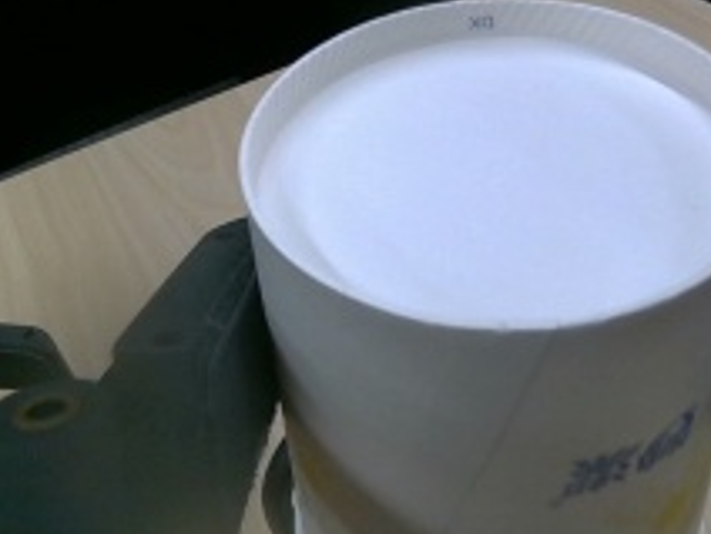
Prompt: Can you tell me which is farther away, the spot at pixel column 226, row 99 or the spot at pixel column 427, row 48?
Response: spot at pixel column 226, row 99

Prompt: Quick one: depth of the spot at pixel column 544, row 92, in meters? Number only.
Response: 0.084

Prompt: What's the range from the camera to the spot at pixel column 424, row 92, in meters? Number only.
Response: 0.086

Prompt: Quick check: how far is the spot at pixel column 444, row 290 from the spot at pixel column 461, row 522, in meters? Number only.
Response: 0.024

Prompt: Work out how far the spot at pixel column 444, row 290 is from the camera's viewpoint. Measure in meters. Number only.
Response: 0.067

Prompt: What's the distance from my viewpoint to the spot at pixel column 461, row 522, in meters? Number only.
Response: 0.074

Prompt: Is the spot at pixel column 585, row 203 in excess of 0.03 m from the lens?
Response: yes

